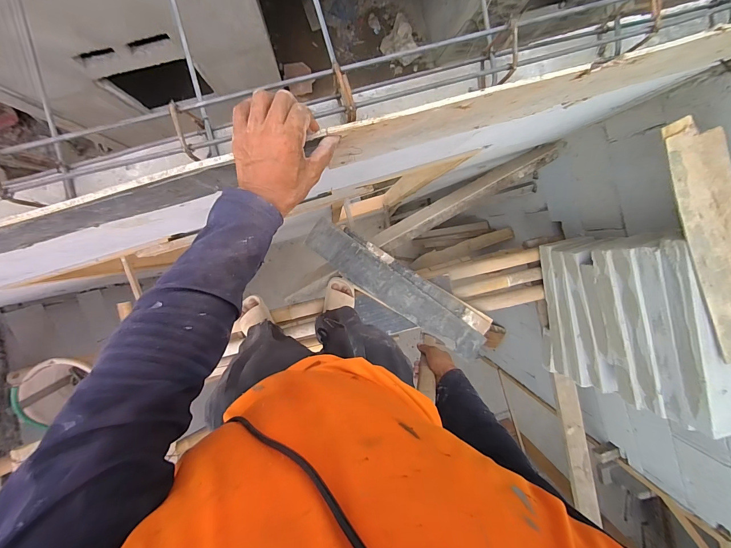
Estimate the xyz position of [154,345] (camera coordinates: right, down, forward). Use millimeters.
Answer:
(-182, 62, 279)

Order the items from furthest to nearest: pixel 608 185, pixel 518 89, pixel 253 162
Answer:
pixel 608 185 > pixel 518 89 > pixel 253 162

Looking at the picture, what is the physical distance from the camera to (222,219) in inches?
13.60

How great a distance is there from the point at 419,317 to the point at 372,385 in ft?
3.419

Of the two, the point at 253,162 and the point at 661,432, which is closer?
the point at 253,162

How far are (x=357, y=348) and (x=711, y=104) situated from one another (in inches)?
46.26

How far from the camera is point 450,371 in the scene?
2.090 ft

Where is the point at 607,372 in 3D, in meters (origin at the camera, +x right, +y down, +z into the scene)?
(0.931, 0.378, 1.244)

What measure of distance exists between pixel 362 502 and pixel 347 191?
0.887 metres

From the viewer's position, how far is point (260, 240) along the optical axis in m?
0.362

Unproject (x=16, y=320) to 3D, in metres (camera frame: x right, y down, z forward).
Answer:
(-1.639, 0.221, 1.520)

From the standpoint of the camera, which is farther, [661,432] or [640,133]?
[661,432]

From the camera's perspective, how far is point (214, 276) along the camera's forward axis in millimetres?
323

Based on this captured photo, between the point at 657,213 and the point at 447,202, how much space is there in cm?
70.2

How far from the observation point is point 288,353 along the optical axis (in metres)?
0.632

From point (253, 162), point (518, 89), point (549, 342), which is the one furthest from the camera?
point (549, 342)

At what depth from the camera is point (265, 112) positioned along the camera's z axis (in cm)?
35.2

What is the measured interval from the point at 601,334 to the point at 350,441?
1.326 m

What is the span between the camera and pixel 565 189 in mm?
1492

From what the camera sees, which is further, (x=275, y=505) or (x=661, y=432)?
(x=661, y=432)

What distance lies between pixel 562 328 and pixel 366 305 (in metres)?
0.863

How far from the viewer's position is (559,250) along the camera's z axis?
4.290 ft

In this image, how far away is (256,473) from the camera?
225 mm
